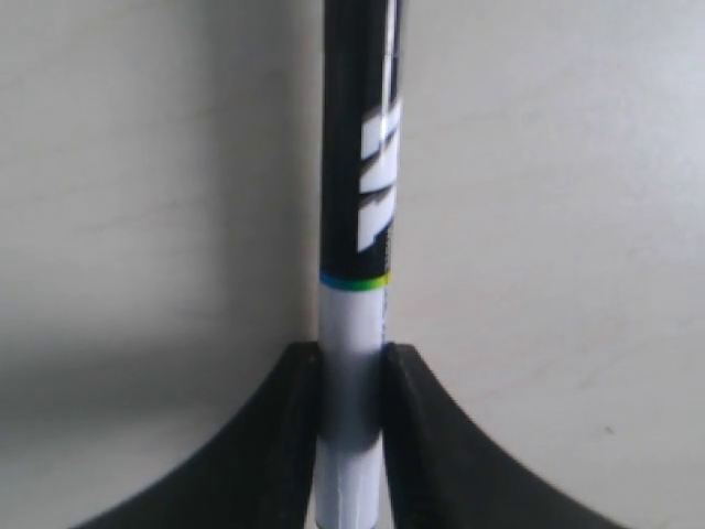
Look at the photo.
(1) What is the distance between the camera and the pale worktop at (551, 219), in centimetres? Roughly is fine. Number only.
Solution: 13
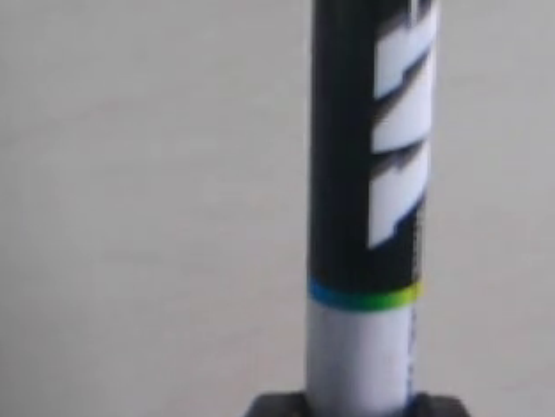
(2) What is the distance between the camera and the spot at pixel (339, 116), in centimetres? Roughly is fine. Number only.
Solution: 9
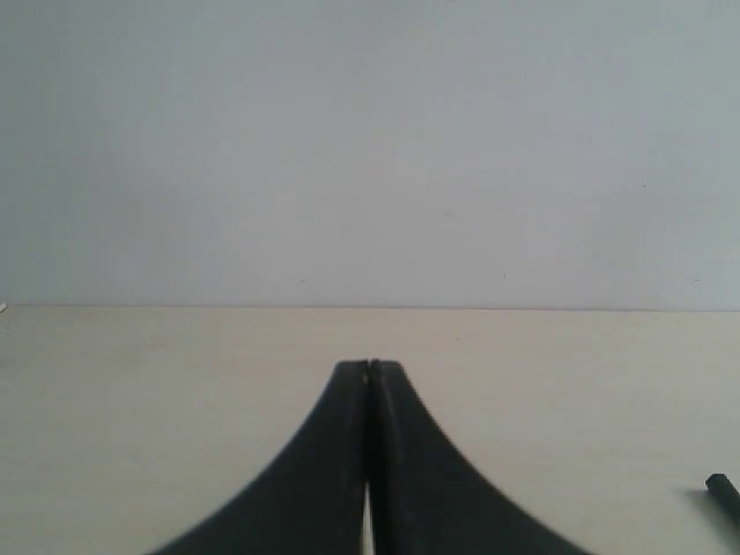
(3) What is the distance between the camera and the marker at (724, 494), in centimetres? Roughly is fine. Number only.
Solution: 41
